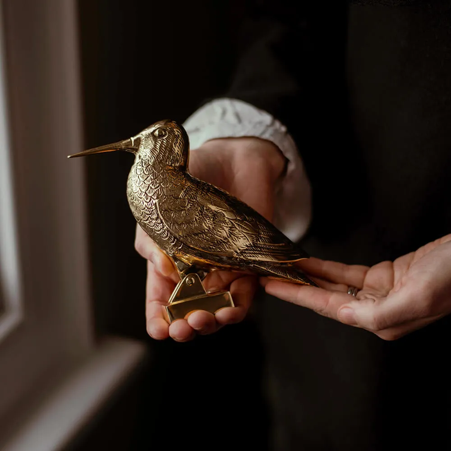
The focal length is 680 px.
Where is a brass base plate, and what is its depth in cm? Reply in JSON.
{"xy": [195, 299], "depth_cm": 42.2}
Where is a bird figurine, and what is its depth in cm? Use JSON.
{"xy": [198, 221], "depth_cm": 40.8}
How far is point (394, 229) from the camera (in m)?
0.522
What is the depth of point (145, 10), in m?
0.577
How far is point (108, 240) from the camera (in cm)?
60.5
